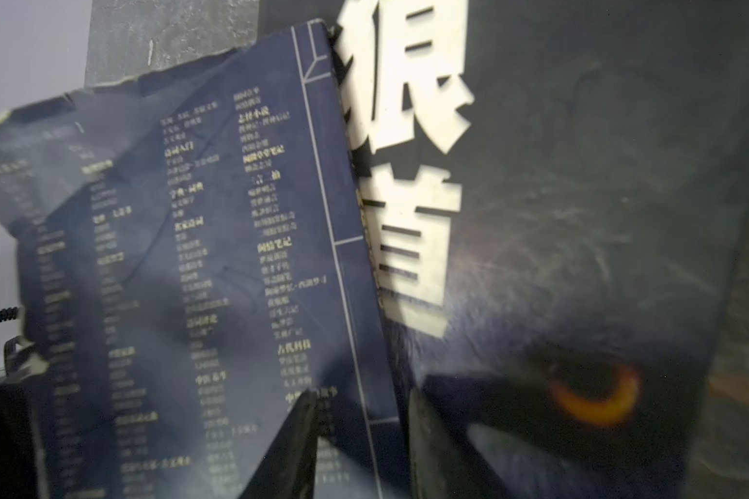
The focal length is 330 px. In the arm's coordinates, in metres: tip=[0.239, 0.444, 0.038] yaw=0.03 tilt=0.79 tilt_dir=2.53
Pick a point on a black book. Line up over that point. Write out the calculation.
Black book: pixel (572, 195)
Where the gripper would land: (359, 409)
Offset right in the picture: about 0.051 m
Offset up in the picture: about 0.056 m
Picture right, in the arm's axes = (cos(yaw), sin(yaw)) = (cos(0.03), sin(0.03)) = (1.000, 0.030)
Picture up, in the arm's axes = (-sin(yaw), cos(yaw)) = (-0.030, 1.000)
Move = offset right * picture right + offset up * picture up = 0.051 * (1.000, 0.030) + 0.056 * (-0.030, 1.000) = (0.049, 0.058) m
Target = tip + move = (0.239, 0.444) + (0.049, 0.058) = (0.288, 0.502) m
Distance to move = sqrt(0.049^2 + 0.058^2) = 0.076 m
Lined up to begin with (within 0.02 m)? 0.076 >= 0.02, so no
